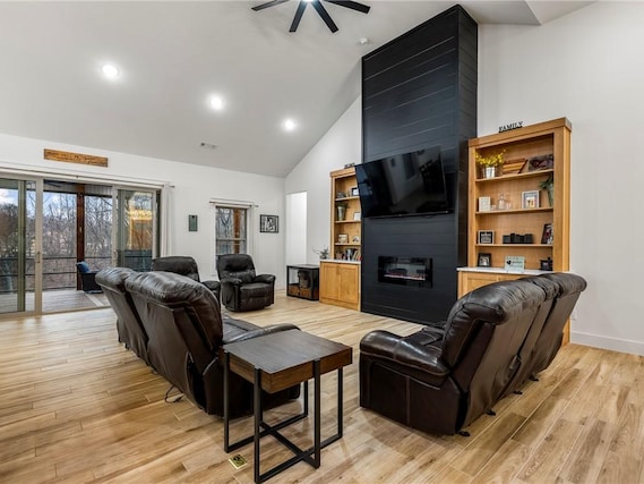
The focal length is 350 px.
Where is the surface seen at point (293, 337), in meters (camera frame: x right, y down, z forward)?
(-0.18, 0.63, 2.31)

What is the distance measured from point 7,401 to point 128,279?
1.30 metres

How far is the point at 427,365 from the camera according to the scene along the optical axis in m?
2.00

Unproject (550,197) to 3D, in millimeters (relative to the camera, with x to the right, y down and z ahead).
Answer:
(2809, -541, 4150)

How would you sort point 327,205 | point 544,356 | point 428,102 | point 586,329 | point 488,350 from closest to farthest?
1. point 488,350
2. point 544,356
3. point 586,329
4. point 428,102
5. point 327,205

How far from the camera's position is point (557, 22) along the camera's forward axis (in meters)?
4.17

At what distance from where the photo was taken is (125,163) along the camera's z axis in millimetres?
6445

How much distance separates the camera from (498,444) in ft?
6.62

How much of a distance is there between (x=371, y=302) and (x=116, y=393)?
3769 mm

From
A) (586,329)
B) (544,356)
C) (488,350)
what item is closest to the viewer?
(488,350)

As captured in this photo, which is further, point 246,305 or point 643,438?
point 246,305

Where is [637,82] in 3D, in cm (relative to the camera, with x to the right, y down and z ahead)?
(340, -172, 360)

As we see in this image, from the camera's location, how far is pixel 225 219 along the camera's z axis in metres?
7.99

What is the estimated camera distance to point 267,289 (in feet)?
19.9

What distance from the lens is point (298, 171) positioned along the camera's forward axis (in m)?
8.21

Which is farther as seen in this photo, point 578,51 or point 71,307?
point 71,307

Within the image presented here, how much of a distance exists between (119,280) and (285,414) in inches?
66.4

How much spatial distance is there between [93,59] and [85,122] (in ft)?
4.14

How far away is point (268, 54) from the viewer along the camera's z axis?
17.4 ft

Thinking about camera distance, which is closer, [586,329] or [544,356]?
[544,356]

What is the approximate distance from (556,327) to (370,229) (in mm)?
3293

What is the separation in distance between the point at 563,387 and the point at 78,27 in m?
6.36

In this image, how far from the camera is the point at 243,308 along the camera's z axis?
583cm
